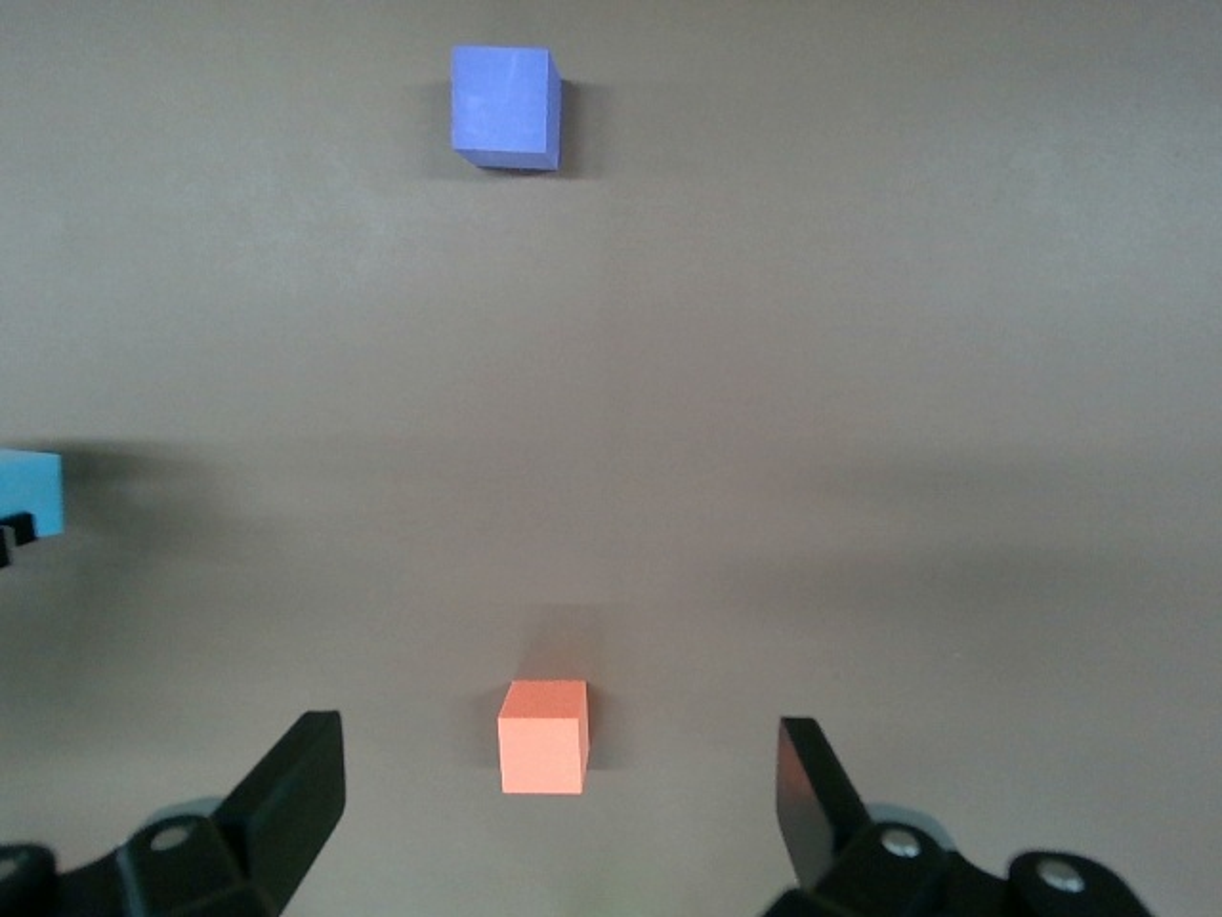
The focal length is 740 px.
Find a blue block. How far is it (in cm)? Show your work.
Location: (31, 493)
Edges: (32, 451), (32, 537)
Apparent size = 537 - 451 = 86 px
Real size ≈ 6.3 cm
Distance from the camera = focal length * real size / apparent size = 740 * 6.3 / 86 = 54.2 cm
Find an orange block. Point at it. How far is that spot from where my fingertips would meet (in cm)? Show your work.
Where the fingertips would meet: pixel (567, 730), depth ≈ 16.4 cm
Orange block: pixel (545, 734), depth ≈ 54.6 cm
Forward = object depth - fingertip depth = 54.6 - 16.4 = 38.2 cm
Right of the fingertips ≈ -4.2 cm
Down from the fingertips ≈ 14.2 cm
Straight-line distance = sqrt(forward^2 + right^2 + down^2) = sqrt(38.2^2 + (-4.2)^2 + 14.2^2) = 41.0 cm
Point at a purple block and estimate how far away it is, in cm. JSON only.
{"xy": [508, 104], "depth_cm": 45.3}
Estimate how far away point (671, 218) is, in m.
0.520
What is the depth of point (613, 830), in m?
0.624
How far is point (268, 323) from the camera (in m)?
0.547
